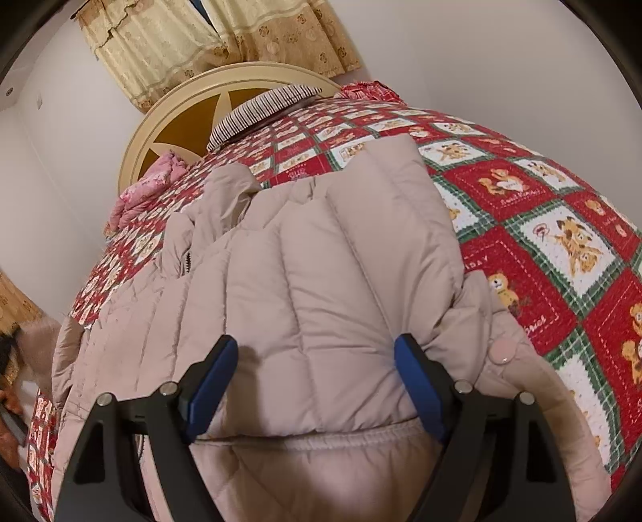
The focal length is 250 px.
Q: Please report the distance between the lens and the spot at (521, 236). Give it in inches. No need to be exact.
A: 5 in.
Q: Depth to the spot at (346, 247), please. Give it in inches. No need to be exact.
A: 6 in.
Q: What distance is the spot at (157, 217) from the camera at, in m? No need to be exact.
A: 0.67 m.
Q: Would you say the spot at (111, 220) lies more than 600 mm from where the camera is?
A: Yes.
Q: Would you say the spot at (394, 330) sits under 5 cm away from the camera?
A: No.
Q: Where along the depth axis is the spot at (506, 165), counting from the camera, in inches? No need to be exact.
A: 7 in.
